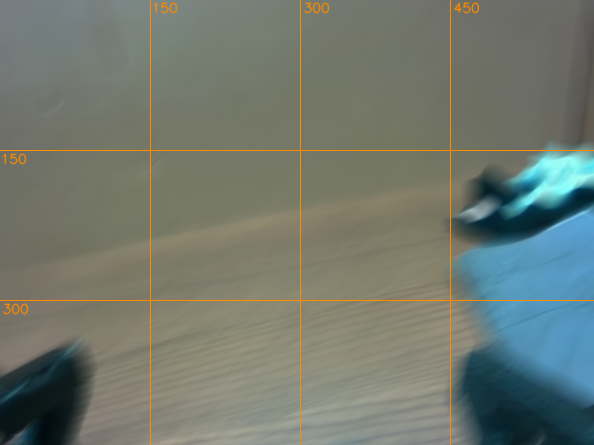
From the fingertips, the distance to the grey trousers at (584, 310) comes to 31.4cm.
